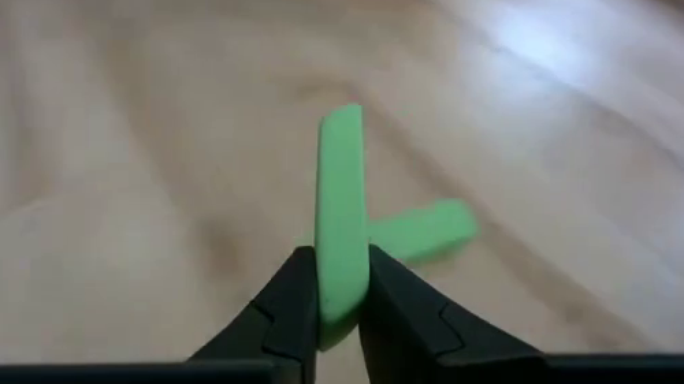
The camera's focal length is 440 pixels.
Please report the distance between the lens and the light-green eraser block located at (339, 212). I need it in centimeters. ~10 cm
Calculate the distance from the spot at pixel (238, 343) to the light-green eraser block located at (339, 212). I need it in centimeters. ~5 cm
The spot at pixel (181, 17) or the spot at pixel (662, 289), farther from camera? the spot at pixel (181, 17)
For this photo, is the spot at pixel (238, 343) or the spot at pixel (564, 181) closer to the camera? the spot at pixel (238, 343)
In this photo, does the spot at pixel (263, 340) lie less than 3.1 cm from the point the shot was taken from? no
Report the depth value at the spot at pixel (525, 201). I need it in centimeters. ~22 cm
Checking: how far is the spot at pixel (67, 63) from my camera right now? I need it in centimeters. ~29 cm
